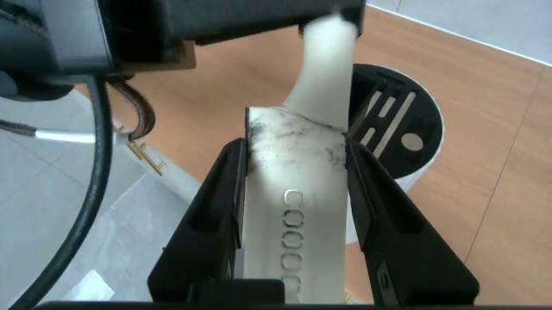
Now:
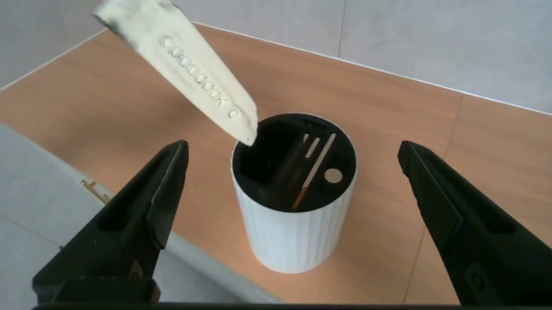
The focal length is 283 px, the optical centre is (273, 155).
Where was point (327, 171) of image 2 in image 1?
[405, 136]
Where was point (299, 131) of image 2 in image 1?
[373, 85]
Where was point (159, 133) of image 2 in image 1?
[192, 81]
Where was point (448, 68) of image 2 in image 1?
[537, 32]
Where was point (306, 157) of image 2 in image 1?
[380, 116]
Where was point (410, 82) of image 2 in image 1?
[481, 47]
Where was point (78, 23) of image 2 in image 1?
out of view
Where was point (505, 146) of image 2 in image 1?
out of view
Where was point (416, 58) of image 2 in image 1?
[496, 18]
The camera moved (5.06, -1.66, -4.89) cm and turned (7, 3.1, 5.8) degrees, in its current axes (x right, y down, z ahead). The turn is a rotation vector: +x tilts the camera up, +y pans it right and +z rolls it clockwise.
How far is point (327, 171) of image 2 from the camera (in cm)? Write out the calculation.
Same point in image 1: (405, 136)
Lens distortion: small
Without the rotation = (405, 136) rotated by (-7, -3.1, -5.8) degrees = (386, 158)
Disparity in x = 386 − 327 = 59 px
Pixels from centre = 386 − 273 = 113 px
Depth = (focal length × move right − pixels from centre × move ahead) / disparity = (283 × 5.06 − 113 × (-4.89)) / 59 = (1431.98 − (-552.57)) / 59 = 1984.55 / 59 = 33.6 cm
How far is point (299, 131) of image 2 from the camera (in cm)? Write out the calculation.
Same point in image 1: (373, 85)
Lens distortion: small
Without the rotation = (373, 85) rotated by (-7, -3.1, -5.8) degrees = (348, 113)
Disparity in x = 348 − 299 = 49 px
Pixels from centre = 348 − 273 = 75 px
Depth = (focal length × move right − pixels from centre × move ahead) / disparity = (283 × 5.06 − 75 × (-4.89)) / 49 = (1431.98 − (-366.75)) / 49 = 1798.73 / 49 = 36.7 cm
